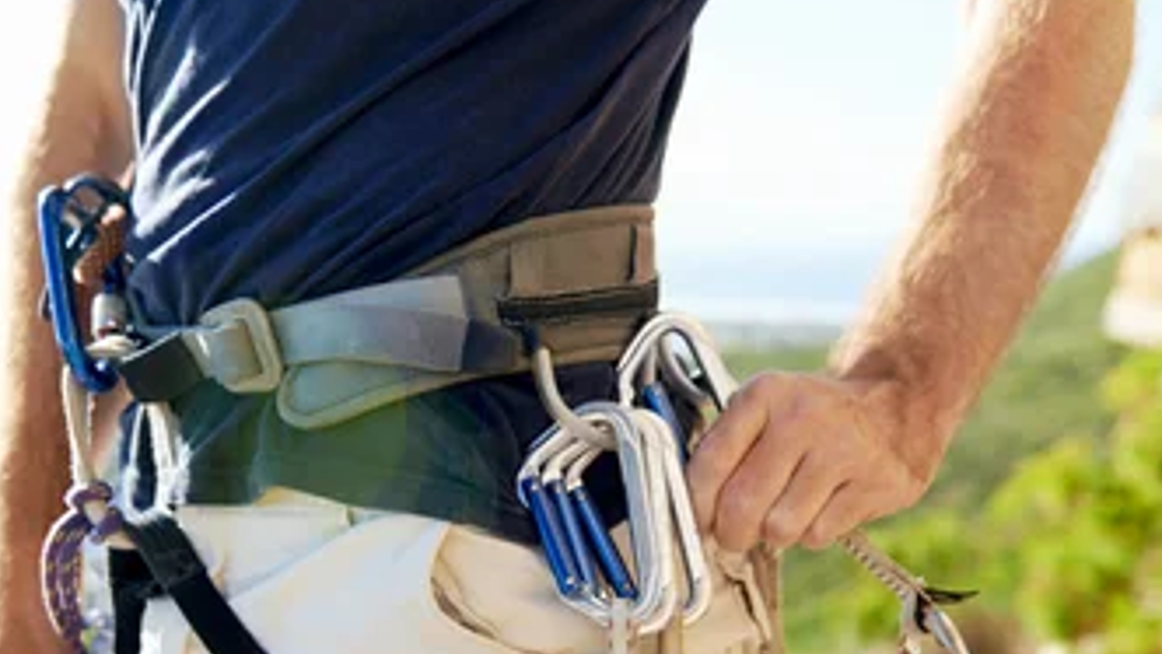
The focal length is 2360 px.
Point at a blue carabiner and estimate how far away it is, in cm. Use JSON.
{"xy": [64, 260], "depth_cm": 121.8}
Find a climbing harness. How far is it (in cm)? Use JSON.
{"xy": [596, 568], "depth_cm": 102.2}
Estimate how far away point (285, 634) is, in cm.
110.2
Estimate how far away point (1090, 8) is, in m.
1.047
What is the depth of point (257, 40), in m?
1.097
